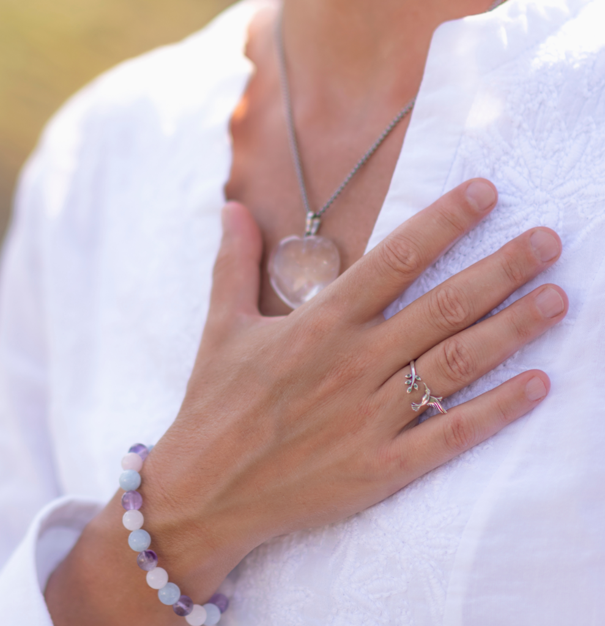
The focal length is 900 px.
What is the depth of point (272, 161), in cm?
40.6
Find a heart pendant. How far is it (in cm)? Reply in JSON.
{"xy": [303, 267], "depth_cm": 35.9}
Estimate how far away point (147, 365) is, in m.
0.398
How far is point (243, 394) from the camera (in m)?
0.329
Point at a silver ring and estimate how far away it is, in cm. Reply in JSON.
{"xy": [427, 392], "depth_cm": 30.0}
